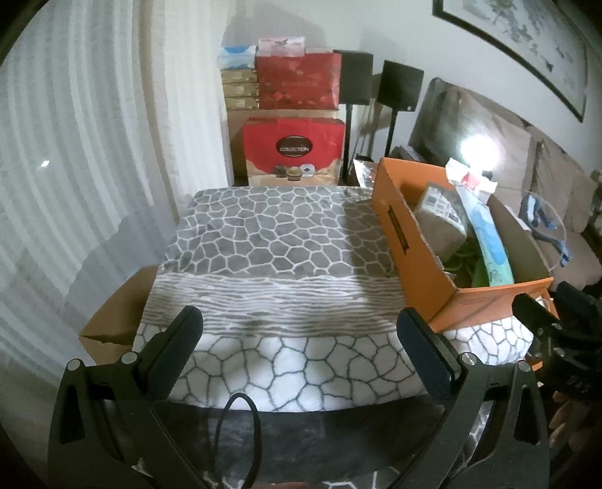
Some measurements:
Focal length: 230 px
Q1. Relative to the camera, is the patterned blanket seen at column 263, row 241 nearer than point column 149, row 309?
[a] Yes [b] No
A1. [b]

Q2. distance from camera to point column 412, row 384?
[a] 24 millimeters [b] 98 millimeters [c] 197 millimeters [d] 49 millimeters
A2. [c]

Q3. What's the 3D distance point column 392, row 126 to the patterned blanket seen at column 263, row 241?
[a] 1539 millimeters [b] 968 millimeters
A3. [b]

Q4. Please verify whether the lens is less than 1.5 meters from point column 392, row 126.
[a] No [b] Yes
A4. [b]

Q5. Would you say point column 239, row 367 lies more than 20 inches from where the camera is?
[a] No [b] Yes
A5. [a]

